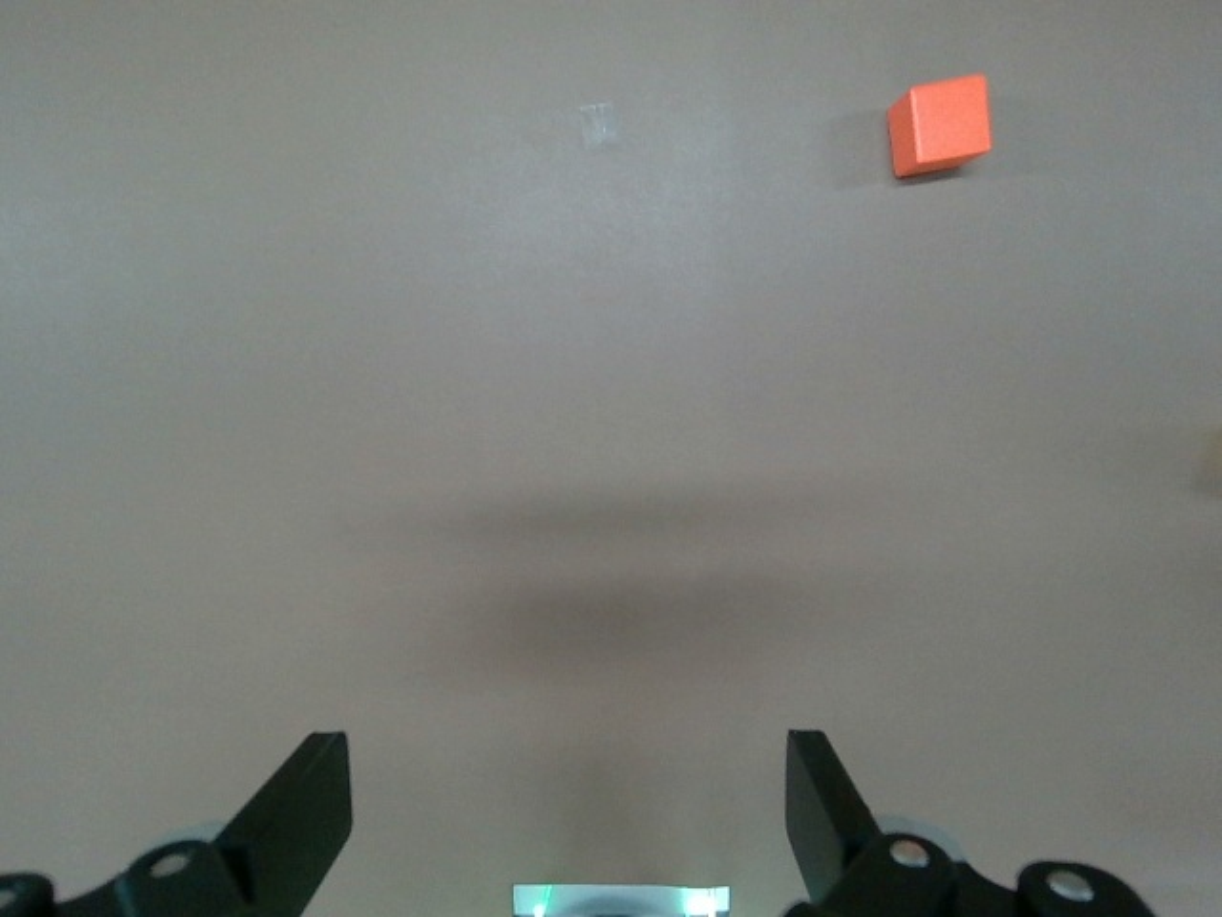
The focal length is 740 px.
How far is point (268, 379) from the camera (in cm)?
58.2
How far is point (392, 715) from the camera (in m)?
0.633
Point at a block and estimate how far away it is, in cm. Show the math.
Location: (940, 119)
Edge pixels: (932, 83), (948, 168)
Size in the image = sqrt((948 - 932)^2 + (168 - 83)^2) = 86 px
True size: about 5.5 cm
Distance = focal length * true size / size in the image = 740 * 5.5 / 86 = 47.3 cm
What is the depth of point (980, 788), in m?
0.625
